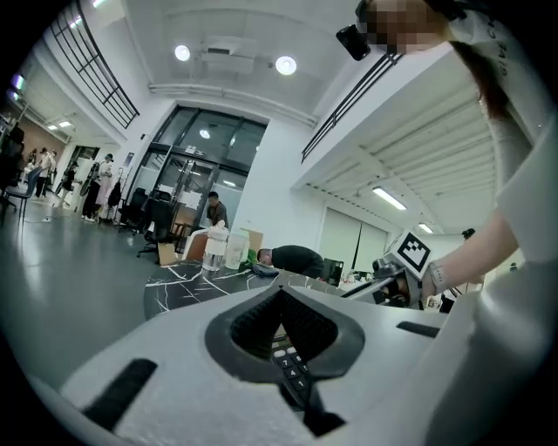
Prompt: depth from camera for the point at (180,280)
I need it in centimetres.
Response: 30.4

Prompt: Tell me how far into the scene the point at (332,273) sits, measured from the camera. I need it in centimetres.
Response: 335.0

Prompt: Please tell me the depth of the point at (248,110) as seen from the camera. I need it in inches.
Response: 130.1

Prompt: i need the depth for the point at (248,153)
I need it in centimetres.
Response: 357.4

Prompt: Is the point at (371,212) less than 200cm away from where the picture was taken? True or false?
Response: false

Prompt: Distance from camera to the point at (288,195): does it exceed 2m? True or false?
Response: true

